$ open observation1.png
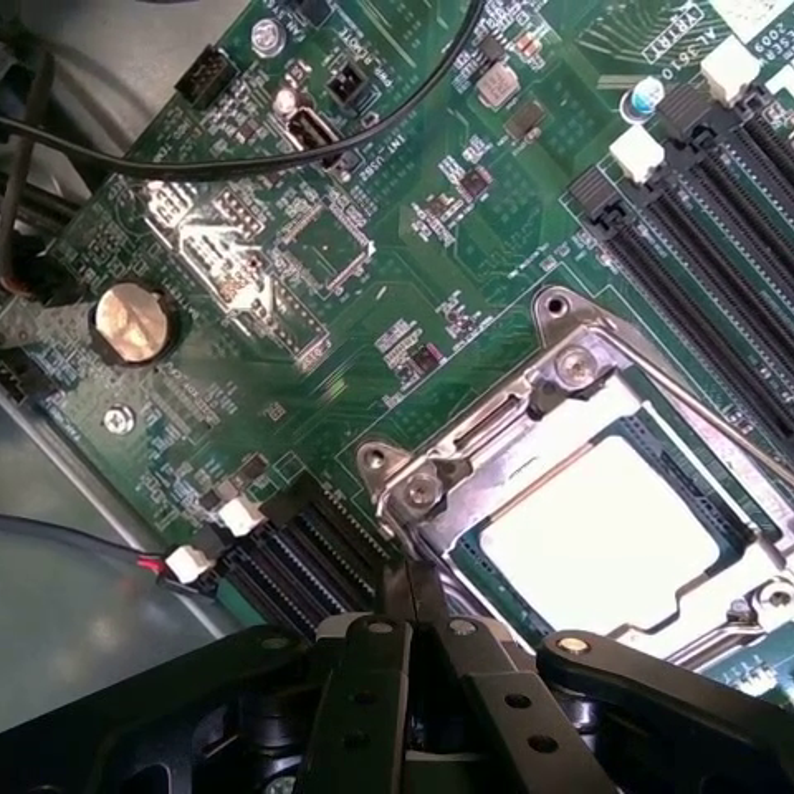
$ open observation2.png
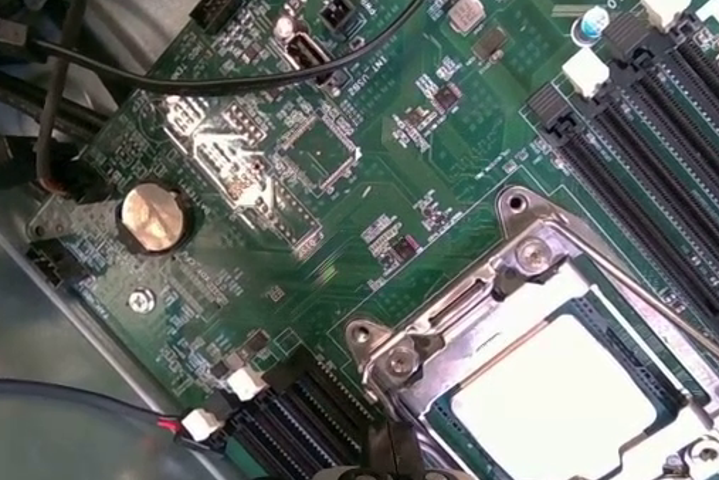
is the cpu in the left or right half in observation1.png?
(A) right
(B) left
A
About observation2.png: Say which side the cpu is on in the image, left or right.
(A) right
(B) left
A
